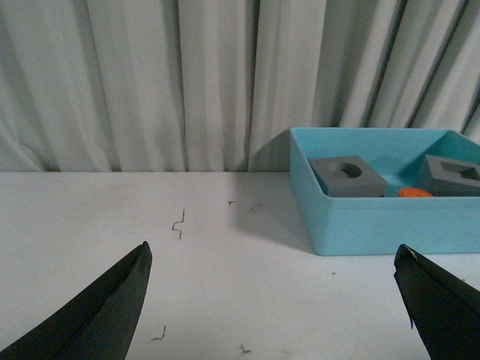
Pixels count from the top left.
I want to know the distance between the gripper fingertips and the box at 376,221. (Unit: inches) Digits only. 12.7
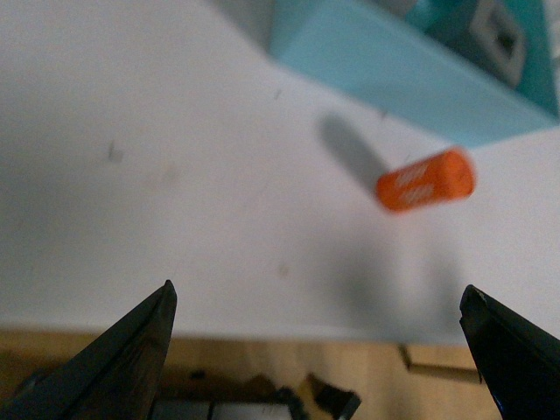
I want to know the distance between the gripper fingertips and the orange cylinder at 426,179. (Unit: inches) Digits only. 9.5
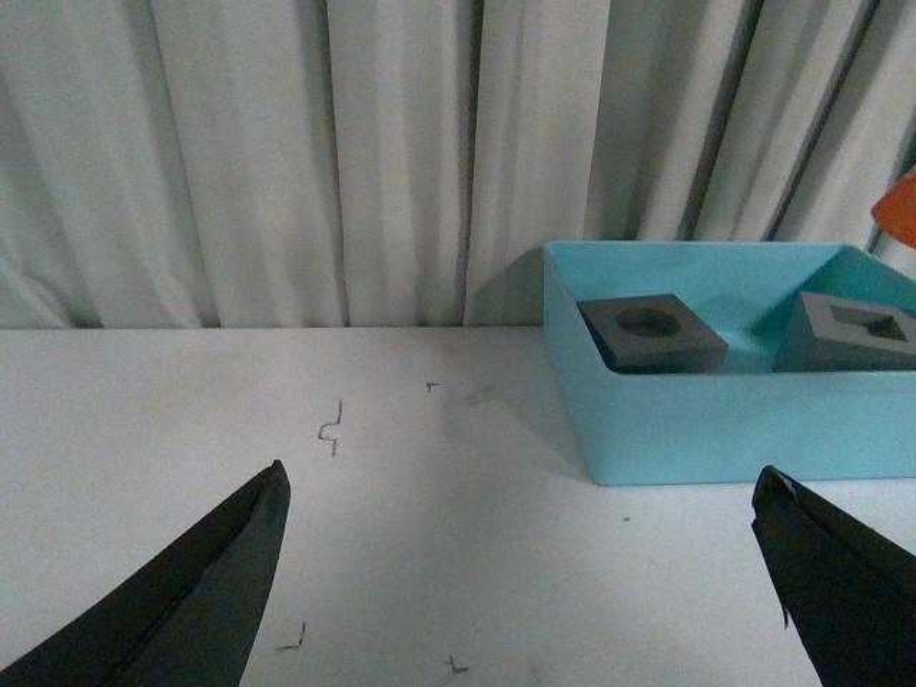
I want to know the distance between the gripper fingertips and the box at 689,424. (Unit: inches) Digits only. 12.4
